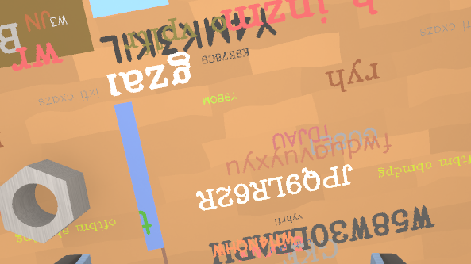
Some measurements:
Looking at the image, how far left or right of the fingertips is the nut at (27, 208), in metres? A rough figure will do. 0.10 metres to the left
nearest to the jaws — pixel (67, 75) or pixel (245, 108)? pixel (245, 108)
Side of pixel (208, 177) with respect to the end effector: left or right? left
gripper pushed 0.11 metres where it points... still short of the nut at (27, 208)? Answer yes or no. no
